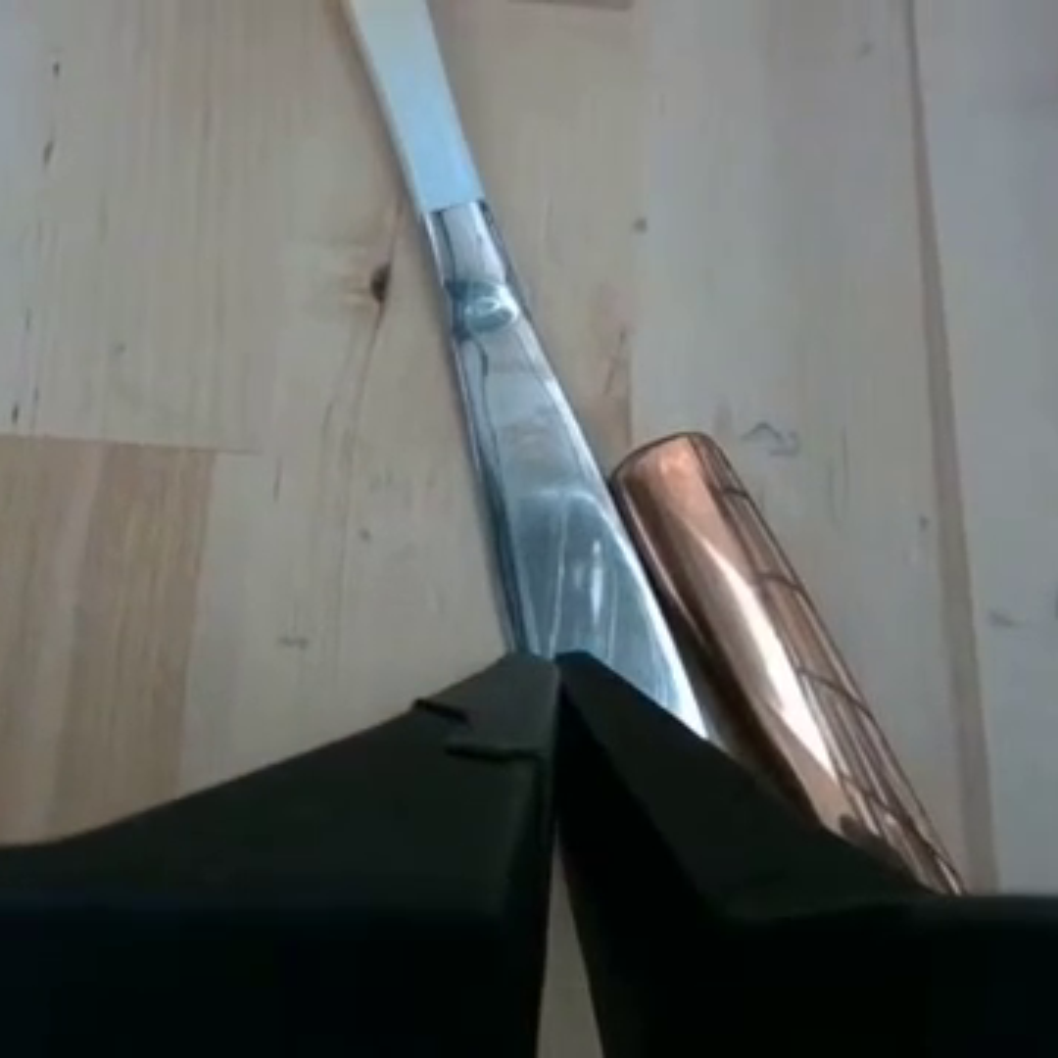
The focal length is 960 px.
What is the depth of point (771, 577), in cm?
10.6
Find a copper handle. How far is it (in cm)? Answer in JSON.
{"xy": [797, 724], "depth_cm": 10.3}
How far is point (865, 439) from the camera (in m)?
0.113
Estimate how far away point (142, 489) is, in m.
0.105
